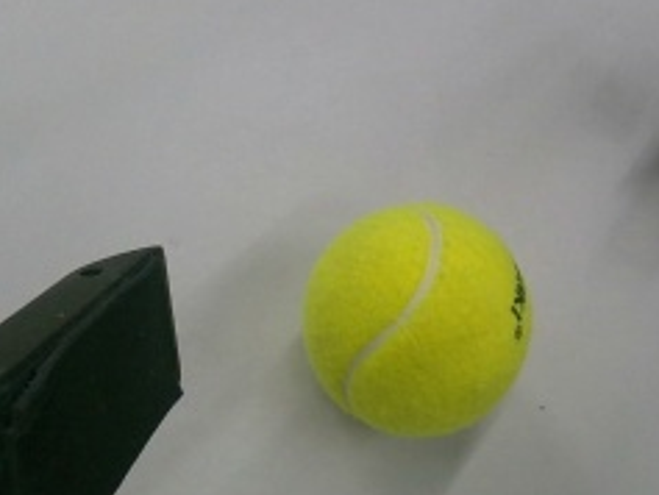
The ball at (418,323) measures 2.4 inches across.
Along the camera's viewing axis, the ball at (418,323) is 5.8 inches out.
